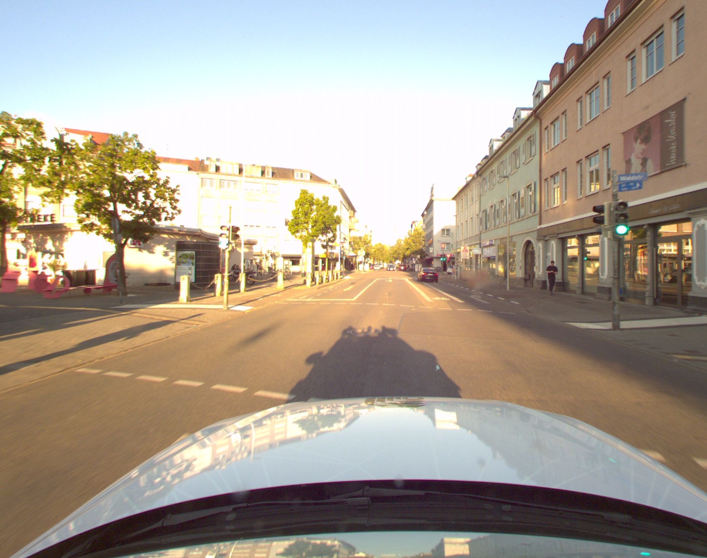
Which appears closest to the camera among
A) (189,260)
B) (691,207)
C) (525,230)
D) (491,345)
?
(491,345)

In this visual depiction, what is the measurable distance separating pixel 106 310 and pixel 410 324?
33.3ft

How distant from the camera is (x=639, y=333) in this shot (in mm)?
7698

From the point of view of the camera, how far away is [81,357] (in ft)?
22.6

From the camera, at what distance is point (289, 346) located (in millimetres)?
7048

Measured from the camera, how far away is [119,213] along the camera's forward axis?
759 inches

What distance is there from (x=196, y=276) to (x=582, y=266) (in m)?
20.6

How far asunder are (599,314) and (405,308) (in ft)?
20.1

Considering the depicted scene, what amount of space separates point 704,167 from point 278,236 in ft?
203

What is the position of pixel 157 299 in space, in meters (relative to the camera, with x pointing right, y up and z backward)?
(-8.06, -0.80, -16.15)

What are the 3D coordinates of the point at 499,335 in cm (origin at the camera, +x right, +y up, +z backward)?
(321, -120, -770)

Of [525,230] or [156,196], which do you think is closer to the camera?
[156,196]

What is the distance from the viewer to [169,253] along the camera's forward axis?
26401mm

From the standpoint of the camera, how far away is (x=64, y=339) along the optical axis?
8.31 meters

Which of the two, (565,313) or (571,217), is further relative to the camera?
(571,217)

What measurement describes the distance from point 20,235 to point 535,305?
113 ft

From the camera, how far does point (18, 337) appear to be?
8.53 m

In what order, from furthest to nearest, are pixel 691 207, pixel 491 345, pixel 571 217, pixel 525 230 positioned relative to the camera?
1. pixel 525 230
2. pixel 571 217
3. pixel 691 207
4. pixel 491 345

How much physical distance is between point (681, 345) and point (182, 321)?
12.0 meters

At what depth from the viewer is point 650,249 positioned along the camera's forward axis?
12.2m

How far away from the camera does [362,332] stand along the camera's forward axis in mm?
8020

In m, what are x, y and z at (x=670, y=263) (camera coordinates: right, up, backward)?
(13.54, 0.64, -14.18)

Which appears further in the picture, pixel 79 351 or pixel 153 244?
pixel 153 244
